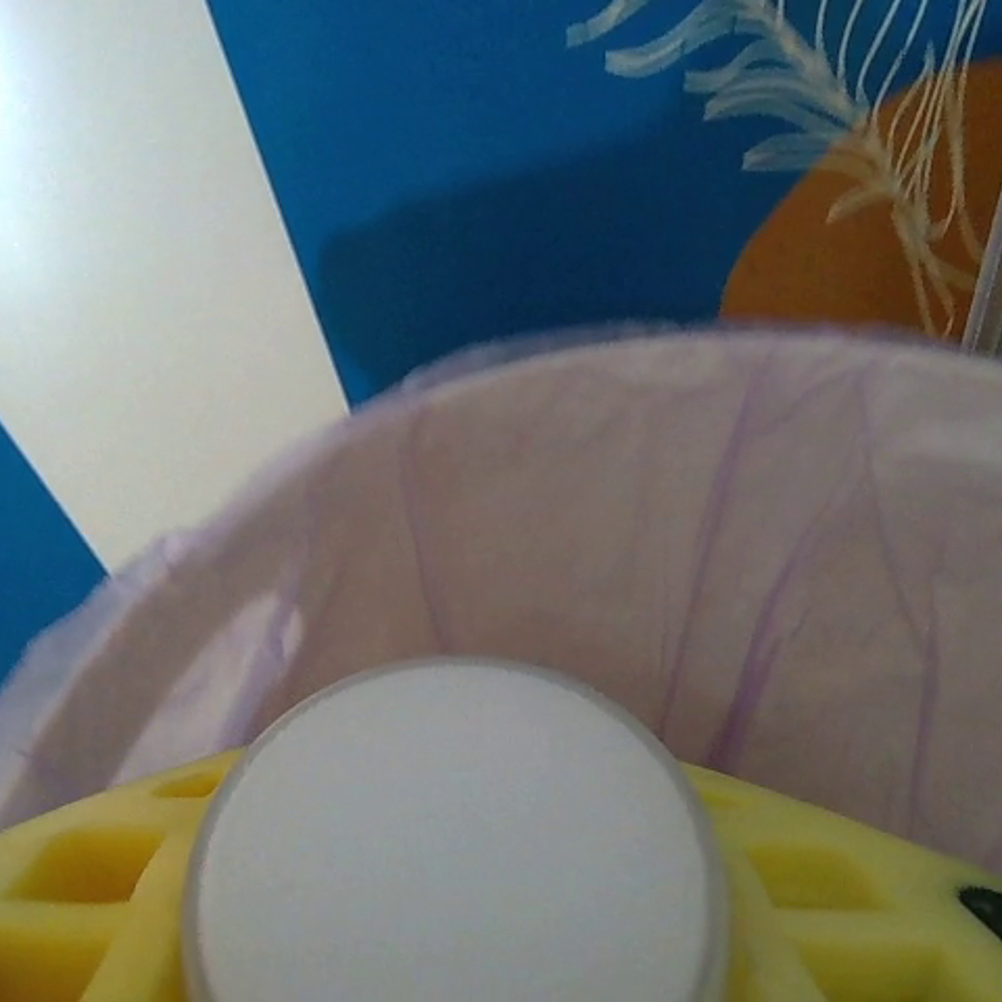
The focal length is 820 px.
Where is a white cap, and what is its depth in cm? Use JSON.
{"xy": [451, 829], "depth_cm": 6.1}
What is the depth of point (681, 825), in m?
0.06
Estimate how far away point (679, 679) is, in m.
0.29
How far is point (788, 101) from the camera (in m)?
0.26
